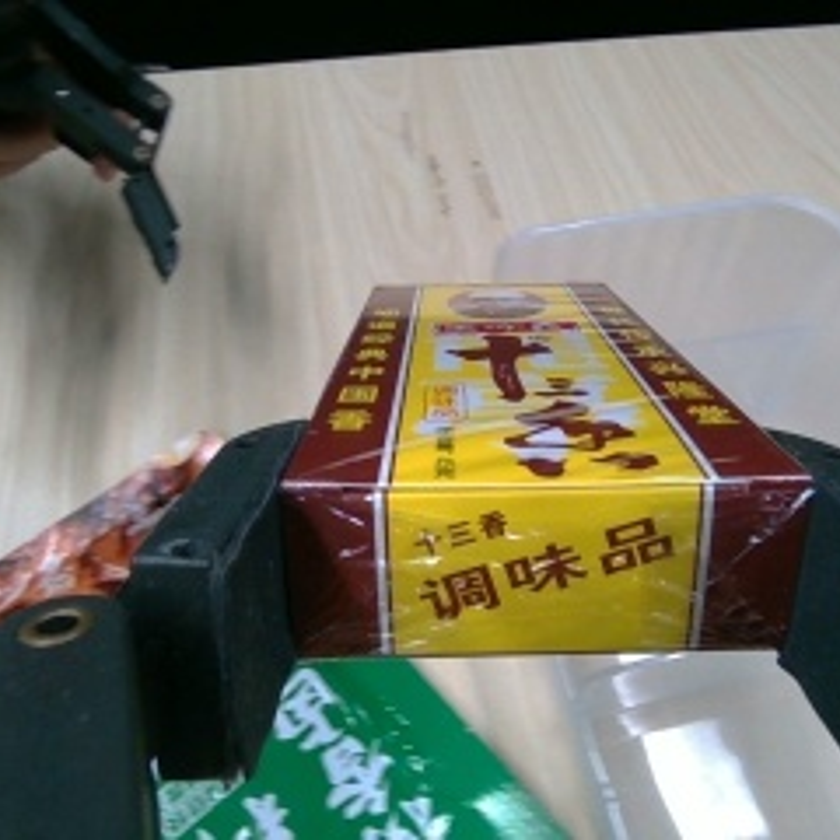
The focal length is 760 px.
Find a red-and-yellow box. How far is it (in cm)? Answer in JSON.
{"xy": [544, 502], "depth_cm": 8.1}
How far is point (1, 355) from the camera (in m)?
0.341
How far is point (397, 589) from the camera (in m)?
0.084
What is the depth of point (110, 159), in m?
0.291
